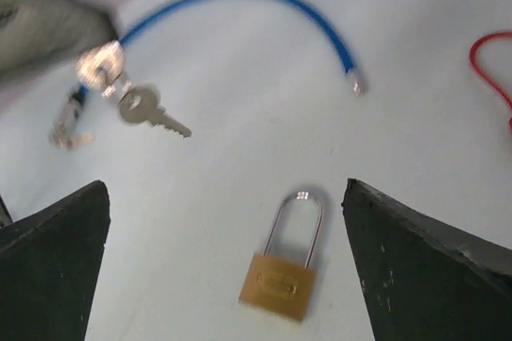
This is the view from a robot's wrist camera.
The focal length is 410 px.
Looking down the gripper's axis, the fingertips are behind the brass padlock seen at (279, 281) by 4.5 cm.
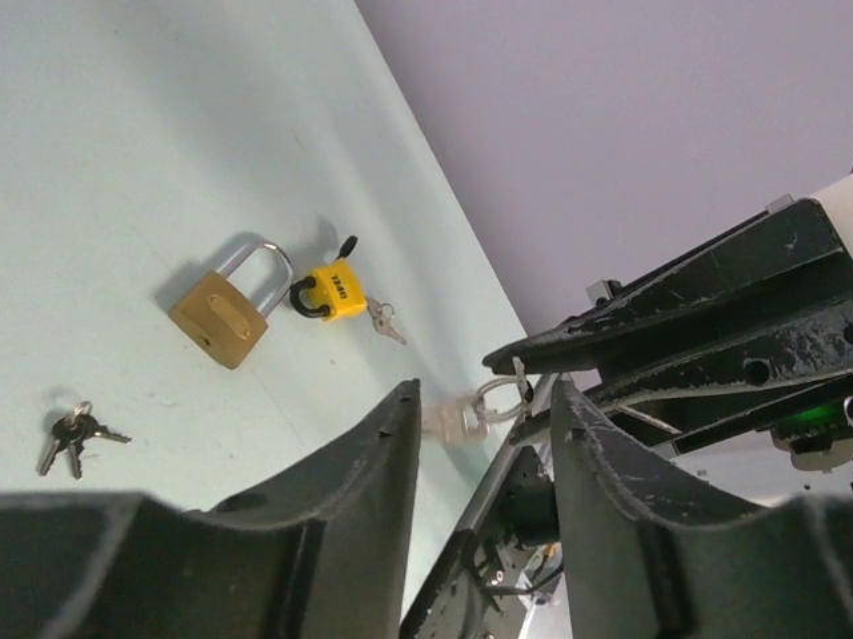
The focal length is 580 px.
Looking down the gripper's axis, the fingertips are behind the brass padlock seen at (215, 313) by 17.1 cm.
